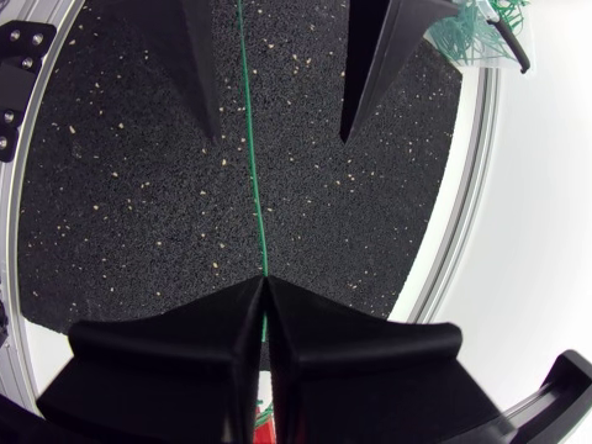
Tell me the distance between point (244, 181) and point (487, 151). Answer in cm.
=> Straight line: 48.4 centimetres.
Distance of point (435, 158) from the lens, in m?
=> Roughly 0.426 metres from the viewpoint.
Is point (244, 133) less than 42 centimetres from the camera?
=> Yes.
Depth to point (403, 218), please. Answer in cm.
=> Roughly 42.6 centimetres.
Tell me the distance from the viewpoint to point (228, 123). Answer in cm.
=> Its depth is about 28.9 centimetres.
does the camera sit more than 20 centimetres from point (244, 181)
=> Yes.
